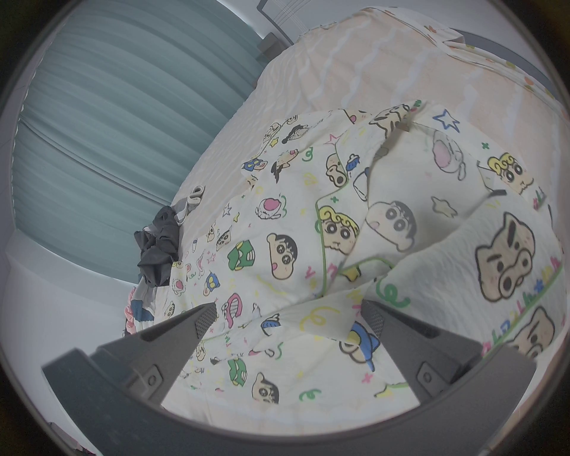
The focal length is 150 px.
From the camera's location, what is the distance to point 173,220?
59.5 cm

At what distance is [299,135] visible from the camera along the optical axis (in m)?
0.217

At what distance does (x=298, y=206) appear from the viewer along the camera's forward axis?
16.9 cm

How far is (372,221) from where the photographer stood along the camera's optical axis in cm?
12.1

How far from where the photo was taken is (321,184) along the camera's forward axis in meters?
0.165

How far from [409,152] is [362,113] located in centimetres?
7.9

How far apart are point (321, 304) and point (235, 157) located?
0.451 m

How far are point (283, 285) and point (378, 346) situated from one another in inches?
3.87

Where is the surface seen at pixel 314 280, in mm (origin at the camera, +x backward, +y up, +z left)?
(-127, -44, -26)

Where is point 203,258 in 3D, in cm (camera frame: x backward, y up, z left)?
(-29.4, -6.2, 16.8)

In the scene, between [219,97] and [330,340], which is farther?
[219,97]

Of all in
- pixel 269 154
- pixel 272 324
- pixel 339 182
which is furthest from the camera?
pixel 269 154

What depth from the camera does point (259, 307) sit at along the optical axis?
0.503 feet

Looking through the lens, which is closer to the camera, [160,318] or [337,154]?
[337,154]

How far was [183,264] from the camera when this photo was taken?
1.207 ft

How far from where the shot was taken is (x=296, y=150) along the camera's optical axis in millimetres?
203

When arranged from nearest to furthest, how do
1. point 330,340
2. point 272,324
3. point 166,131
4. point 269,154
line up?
point 330,340, point 272,324, point 269,154, point 166,131

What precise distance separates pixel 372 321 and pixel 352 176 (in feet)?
0.401

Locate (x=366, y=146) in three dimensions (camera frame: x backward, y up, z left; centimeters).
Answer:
(-12.2, 7.6, -7.6)

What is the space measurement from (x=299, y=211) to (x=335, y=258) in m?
0.067

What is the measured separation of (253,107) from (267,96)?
0.155 meters

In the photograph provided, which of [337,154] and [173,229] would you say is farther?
[173,229]

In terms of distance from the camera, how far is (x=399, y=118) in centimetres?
9.7
